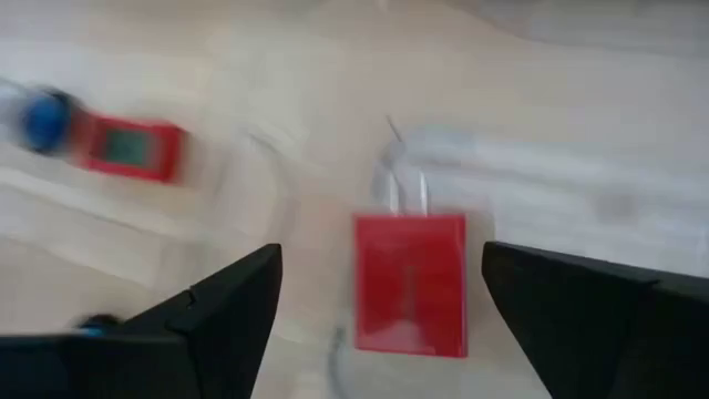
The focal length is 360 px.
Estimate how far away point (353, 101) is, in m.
0.19
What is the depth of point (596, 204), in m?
0.16
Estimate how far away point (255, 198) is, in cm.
20.0
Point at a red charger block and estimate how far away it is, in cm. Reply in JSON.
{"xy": [410, 248], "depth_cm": 14.2}
